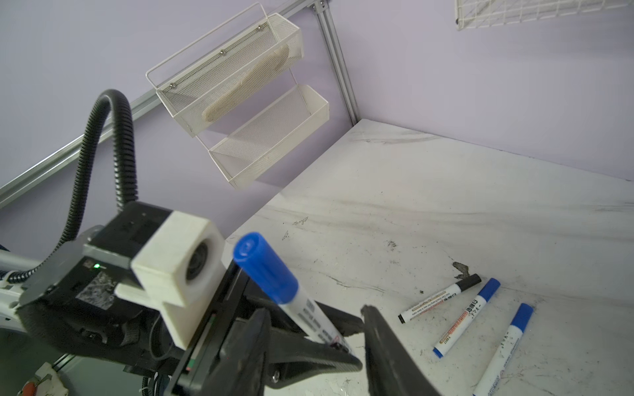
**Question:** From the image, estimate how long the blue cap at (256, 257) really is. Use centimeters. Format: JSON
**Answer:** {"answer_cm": 3.4}

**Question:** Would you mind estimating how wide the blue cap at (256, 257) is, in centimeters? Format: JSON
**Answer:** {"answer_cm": 1.3}

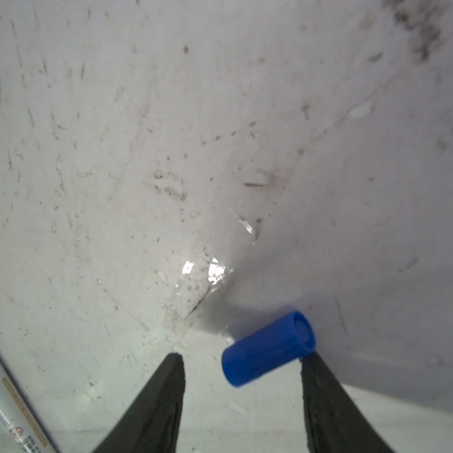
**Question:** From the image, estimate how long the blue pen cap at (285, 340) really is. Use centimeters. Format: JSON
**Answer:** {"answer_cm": 3.7}

